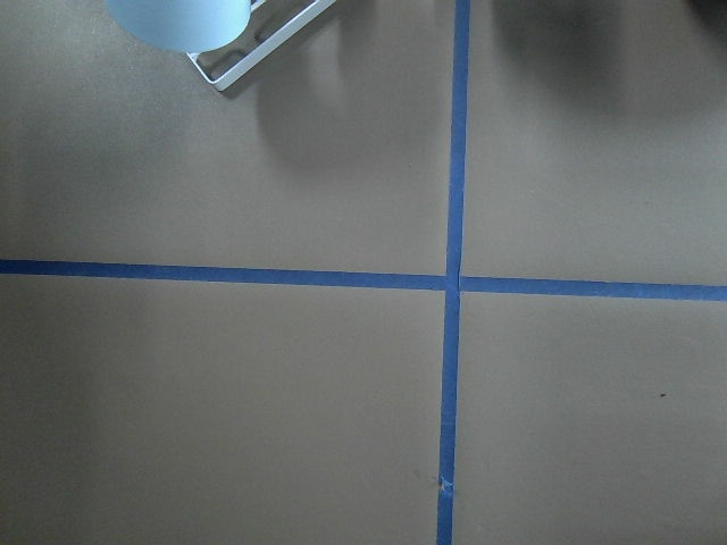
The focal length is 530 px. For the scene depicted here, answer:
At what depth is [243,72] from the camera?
362mm

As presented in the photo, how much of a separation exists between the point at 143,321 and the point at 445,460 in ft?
0.74

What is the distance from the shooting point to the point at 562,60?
1.145 feet

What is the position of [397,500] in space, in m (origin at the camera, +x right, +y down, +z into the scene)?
(0.022, 0.149, 0.349)

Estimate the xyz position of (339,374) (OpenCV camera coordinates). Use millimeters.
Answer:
(-17, 66, 354)

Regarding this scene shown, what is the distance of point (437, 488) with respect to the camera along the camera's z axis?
348 mm

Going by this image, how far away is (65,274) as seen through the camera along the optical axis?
0.37 meters

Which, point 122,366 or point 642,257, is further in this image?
point 122,366

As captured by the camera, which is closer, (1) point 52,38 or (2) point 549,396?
(2) point 549,396

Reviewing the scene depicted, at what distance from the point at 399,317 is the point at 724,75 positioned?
264 mm

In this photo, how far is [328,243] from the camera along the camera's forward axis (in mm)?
357

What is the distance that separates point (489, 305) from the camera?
13.72 inches

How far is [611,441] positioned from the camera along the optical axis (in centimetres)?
34.1

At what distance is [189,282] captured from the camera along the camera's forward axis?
1.191 ft

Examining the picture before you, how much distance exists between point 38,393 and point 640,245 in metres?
0.42

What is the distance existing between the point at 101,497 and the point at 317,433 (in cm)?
15.7

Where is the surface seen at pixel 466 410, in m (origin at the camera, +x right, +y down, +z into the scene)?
(0.067, 0.089, 0.348)

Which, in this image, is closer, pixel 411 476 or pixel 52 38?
pixel 411 476

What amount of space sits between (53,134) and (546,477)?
411mm

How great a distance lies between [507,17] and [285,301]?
0.24 m

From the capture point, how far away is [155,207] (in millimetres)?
366
